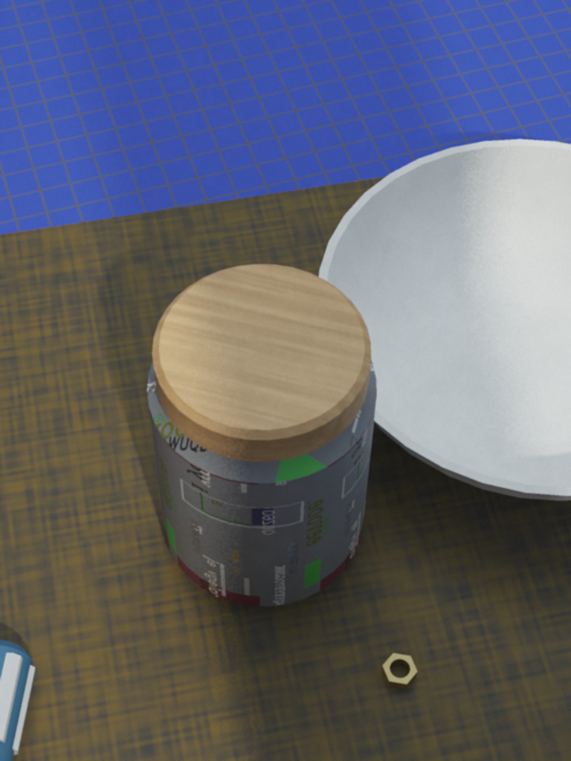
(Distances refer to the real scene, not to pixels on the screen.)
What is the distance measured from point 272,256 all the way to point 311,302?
148 millimetres

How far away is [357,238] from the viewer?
0.507 meters

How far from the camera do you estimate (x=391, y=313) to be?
51.8 centimetres

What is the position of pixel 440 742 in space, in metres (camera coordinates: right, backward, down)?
(0.048, -0.437, 0.112)

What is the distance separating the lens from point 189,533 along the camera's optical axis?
0.435 m

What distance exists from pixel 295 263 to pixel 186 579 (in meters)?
0.142

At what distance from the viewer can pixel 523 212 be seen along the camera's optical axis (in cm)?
53.5

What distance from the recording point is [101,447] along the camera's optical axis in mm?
498

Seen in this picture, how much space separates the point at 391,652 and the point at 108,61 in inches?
11.79

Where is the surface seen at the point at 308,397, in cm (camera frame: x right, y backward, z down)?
(0.6, -38.6, 0.5)

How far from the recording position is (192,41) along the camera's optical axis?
2.041 ft

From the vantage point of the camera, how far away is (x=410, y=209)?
523 millimetres

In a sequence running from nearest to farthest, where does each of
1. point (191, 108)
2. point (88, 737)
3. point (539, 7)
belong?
point (88, 737) → point (191, 108) → point (539, 7)

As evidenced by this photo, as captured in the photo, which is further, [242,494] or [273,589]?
[273,589]

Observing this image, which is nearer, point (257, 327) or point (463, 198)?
point (257, 327)

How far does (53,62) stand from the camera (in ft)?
2.014

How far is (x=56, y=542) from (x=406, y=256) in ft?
0.545

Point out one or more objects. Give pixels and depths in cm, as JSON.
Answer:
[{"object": "nut", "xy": [404, 663], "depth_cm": 44.9}]
